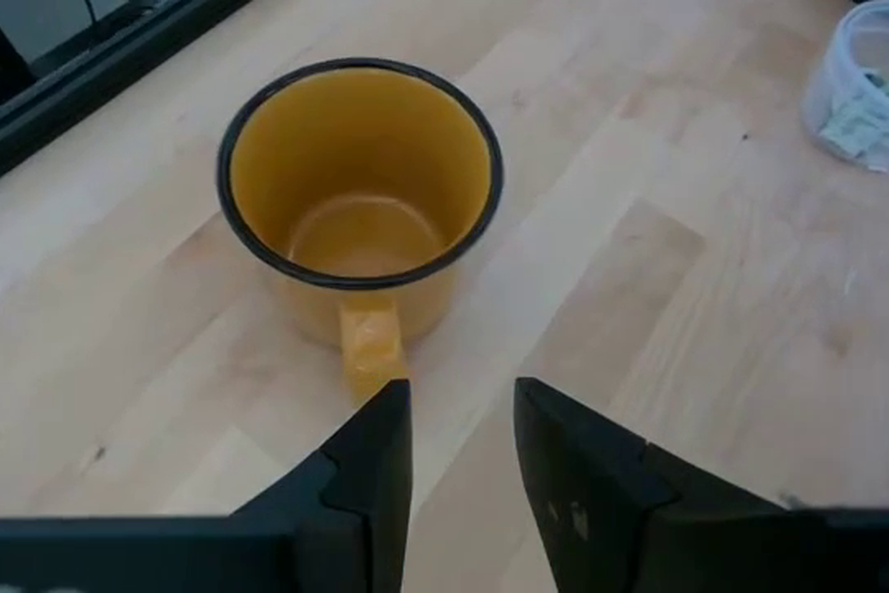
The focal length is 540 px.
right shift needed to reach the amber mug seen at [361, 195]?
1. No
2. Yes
1
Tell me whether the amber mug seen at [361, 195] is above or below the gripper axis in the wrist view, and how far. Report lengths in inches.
Up: 0.4 in
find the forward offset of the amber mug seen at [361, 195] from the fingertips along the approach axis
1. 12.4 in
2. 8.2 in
2
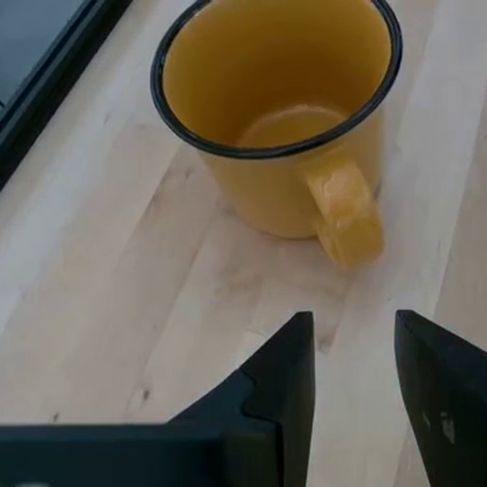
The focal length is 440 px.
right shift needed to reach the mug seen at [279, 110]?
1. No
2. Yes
1
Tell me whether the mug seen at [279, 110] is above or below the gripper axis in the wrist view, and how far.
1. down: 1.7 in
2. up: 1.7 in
2
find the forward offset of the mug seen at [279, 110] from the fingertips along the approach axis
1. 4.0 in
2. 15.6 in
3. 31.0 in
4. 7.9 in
4
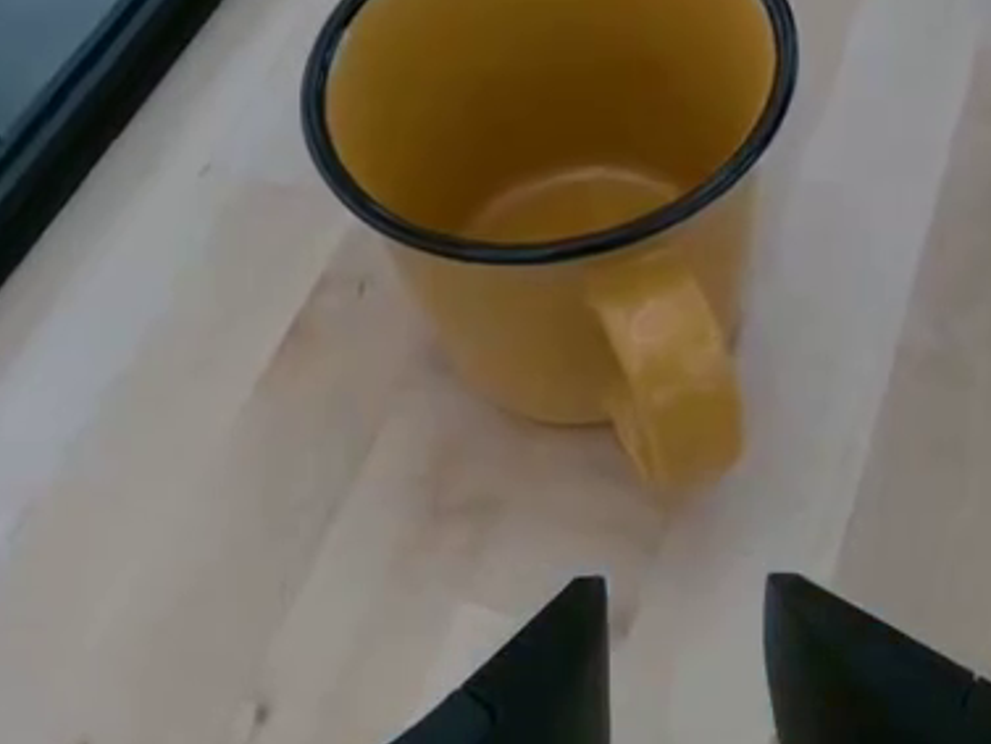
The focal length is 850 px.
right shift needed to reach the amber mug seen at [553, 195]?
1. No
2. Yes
1
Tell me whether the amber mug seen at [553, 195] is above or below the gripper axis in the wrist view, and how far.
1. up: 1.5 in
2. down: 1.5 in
1
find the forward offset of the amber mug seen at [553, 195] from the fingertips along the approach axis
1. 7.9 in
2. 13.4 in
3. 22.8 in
1
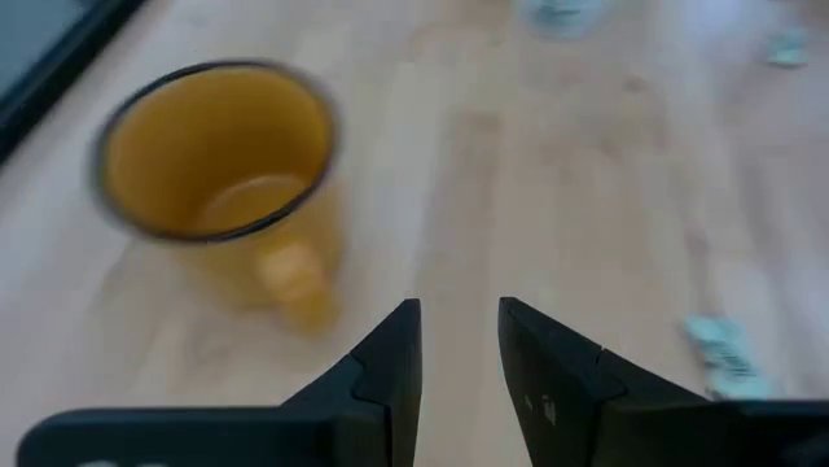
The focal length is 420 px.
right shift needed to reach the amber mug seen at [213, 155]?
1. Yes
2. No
2
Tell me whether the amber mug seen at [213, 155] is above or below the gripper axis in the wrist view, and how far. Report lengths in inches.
Up: 0.6 in
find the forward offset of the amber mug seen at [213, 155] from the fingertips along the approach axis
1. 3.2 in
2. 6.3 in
2
